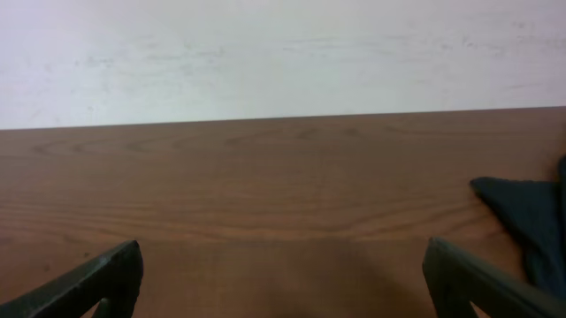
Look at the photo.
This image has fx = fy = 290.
### I want to know how far the surface at 203,135 is from the camera. In centimeters, please. Round it.
56 centimetres

### Using depth, how far is the surface at 237,185 from the surface at 282,137? In centimeters, please. Round it.
15 centimetres

### Work out how far the surface at 516,192 is from the camera's viewpoint. In centimeters, please. Round it.
35 centimetres

### The surface at 415,255 — depth? In centimeters, please. Round it.
29 centimetres

